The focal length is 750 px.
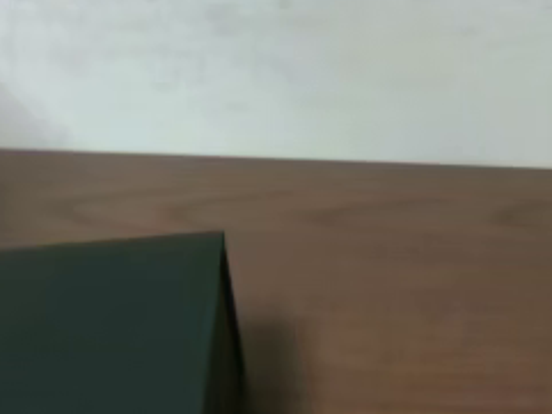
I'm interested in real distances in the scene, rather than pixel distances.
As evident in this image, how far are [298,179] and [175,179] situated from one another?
97mm

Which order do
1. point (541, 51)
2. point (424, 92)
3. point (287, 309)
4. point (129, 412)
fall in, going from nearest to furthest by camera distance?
1. point (129, 412)
2. point (287, 309)
3. point (541, 51)
4. point (424, 92)

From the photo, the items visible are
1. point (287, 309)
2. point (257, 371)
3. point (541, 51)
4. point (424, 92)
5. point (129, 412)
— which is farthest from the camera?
point (424, 92)

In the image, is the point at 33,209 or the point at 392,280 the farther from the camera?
the point at 33,209

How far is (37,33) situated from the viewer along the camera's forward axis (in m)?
0.66

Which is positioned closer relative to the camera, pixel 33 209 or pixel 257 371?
pixel 257 371

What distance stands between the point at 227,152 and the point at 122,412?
421 millimetres

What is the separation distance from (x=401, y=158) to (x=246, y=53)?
0.15 m

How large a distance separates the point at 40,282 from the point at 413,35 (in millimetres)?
348

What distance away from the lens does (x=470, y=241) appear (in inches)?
19.18

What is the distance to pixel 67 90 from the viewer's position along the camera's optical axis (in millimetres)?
674

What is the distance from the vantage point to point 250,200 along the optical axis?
0.57m

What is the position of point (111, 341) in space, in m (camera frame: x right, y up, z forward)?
(-0.058, -0.050, 0.287)

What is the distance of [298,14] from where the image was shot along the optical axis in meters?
0.58

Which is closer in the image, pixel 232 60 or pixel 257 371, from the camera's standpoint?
pixel 257 371

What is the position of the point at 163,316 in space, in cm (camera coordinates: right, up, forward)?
(-4.1, -4.3, 29.6)

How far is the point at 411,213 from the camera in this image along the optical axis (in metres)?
0.53

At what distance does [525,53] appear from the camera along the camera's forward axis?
546 mm

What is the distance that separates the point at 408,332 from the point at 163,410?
0.19 m

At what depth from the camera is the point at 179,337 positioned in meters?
0.28

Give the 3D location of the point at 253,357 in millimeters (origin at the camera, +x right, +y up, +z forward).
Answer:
(-11, -80, 400)

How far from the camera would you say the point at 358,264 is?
18.66 inches

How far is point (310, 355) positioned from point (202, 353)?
5.22 inches
